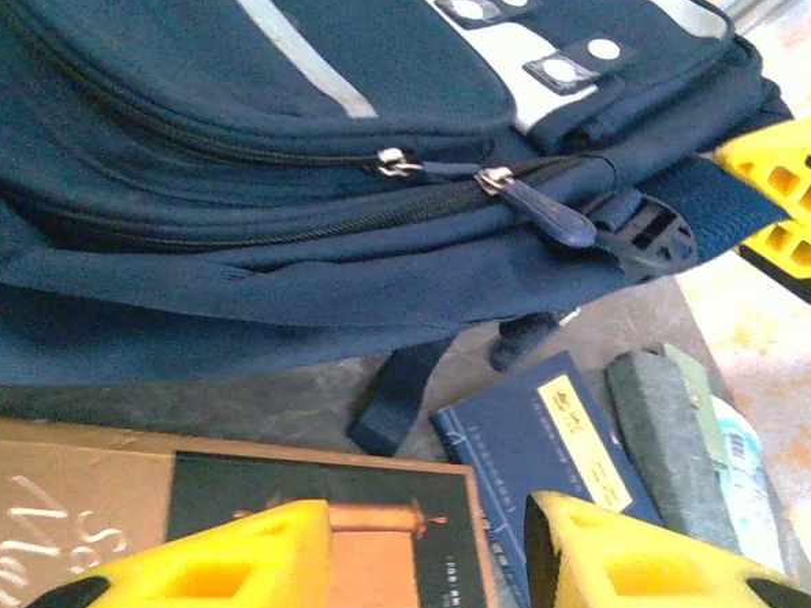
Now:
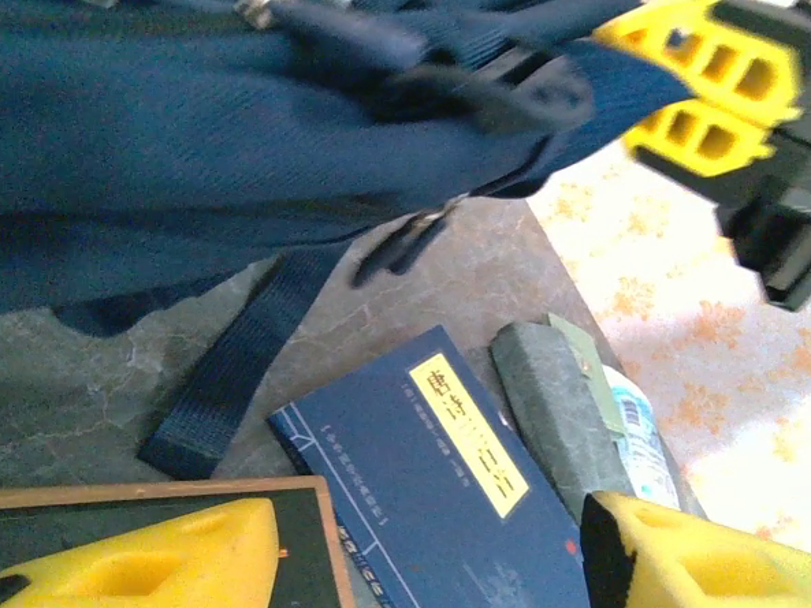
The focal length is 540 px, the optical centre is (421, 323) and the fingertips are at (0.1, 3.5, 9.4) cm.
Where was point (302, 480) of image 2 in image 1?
[456, 467]
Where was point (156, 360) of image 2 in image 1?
[358, 363]
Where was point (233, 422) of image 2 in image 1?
[410, 417]
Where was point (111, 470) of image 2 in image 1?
[332, 441]
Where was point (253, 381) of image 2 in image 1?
[422, 386]
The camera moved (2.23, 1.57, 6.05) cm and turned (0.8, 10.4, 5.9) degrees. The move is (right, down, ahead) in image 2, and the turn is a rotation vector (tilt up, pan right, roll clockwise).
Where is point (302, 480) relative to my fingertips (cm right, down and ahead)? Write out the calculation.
Same point in image 1: (456, 467)
Lens distortion: small
With the camera's turn undone = (456, 467) rotated by (-0.8, -10.4, -5.9) degrees = (373, 476)
Disparity in x = 373 - 302 = 71 px
Pixels from centre = 373 - 421 = -48 px
Depth = (focal length · move right - pixels from centre · move ahead) / disparity = (540 · 2.23 - (-48) · 6.05) / 71 = (1204.2 - (-290.4)) / 71 = 1494.6 / 71 = 21.1 cm
Right of the camera = (x - centre x) · depth / focal length = (302 - 421) · 21.1 / 540 = -4.6 cm
Down from the camera = (y - centre y) · depth / focal length = (480 - 323) · 21.1 / 540 = 6.1 cm
From the fingertips = (right, down, depth) - fingertips = (-4.6, 6.1, 21.1) - (0.1, 3.5, 9.4) = (-4.7, 2.6, 11.7) cm
Between the fingers? no
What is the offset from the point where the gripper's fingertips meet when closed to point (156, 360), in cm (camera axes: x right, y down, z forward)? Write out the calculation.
Same point in image 1: (358, 363)
Lens distortion: small
With the camera's turn undone = (358, 363) rotated by (-0.8, -10.4, -5.9) degrees = (260, 384)
Disparity in x = 260 - 156 = 104 px
Pixels from centre = 260 - 421 = -161 px
Depth = (focal length · move right - pixels from centre · move ahead) / disparity = (540 · 2.23 - (-161) · 6.05) / 104 = (1204.2 - (-974.05)) / 104 = 2178.25 / 104 = 20.9 cm
Right of the camera = (x - centre x) · depth / focal length = (156 - 421) · 20.9 / 540 = -10.3 cm
Down from the camera = (y - centre y) · depth / focal length = (360 - 323) · 20.9 / 540 = 1.4 cm
From the fingertips = (right, down, depth) - fingertips = (-10.3, 1.4, 20.9) - (0.1, 3.5, 9.4) = (-10.4, -2.1, 11.5) cm
Between the fingers? no
